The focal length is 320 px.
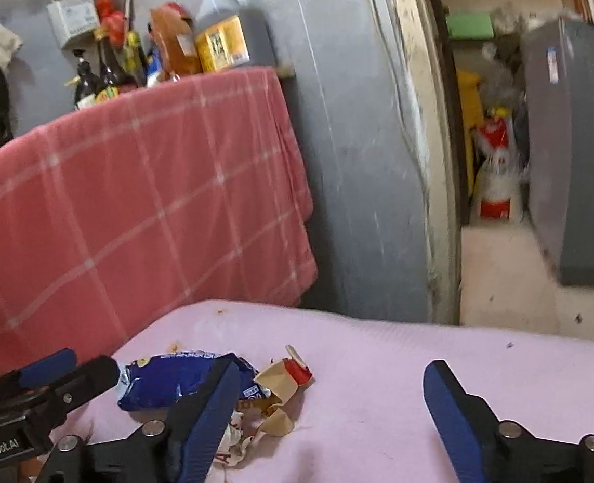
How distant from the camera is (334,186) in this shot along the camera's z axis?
0.630 metres

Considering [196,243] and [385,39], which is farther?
[385,39]

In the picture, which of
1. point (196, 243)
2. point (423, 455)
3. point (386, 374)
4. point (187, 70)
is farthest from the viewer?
point (187, 70)

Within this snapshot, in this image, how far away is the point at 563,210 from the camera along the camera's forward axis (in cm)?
71.5

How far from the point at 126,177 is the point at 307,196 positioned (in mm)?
358

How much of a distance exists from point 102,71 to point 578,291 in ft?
4.797

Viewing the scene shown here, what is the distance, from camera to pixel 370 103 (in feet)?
1.694

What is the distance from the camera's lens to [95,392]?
130 millimetres

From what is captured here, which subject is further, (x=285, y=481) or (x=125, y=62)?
(x=125, y=62)

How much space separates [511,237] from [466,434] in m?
1.367

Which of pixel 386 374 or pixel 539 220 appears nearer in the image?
pixel 386 374

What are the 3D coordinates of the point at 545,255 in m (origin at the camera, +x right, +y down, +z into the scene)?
(0.955, 0.022, 0.962)

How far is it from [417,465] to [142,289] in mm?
320

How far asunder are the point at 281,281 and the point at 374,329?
12.69 inches

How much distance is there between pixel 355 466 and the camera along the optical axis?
0.444 feet

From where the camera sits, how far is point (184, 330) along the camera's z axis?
280mm

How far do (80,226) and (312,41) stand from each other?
0.481 metres

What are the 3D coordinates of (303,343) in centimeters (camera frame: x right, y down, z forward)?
(0.5, 7.8, 23.7)

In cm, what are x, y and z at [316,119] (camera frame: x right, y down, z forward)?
(3.3, -23.2, 57.8)

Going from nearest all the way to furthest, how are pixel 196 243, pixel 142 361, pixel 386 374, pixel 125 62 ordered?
pixel 386 374 → pixel 142 361 → pixel 196 243 → pixel 125 62

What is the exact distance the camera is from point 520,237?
1115 millimetres

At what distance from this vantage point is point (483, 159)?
1.233 metres

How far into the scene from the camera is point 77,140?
0.792 feet
